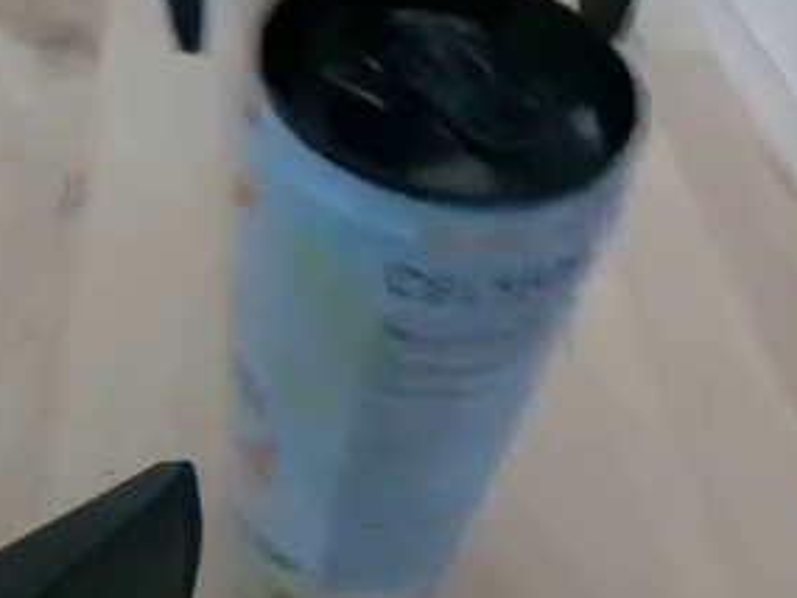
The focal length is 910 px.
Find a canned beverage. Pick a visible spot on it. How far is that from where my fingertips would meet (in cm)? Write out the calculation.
Where the fingertips would meet: pixel (511, 501), depth: about 10.9 cm
Canned beverage: pixel (443, 118), depth: about 12.7 cm
Ahead = object depth - fingertip depth = 12.7 - 10.9 = 1.8 cm
Right of the fingertips: about -0.8 cm
Down from the fingertips: about -5.0 cm
Straight-line distance = sqrt(ahead^2 + right^2 + down^2) = sqrt(1.8^2 + (-0.8)^2 + (-5.0)^2) = 5.4 cm
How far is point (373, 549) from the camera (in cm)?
17.7
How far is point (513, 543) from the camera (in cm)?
25.6
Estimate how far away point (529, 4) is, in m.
0.14
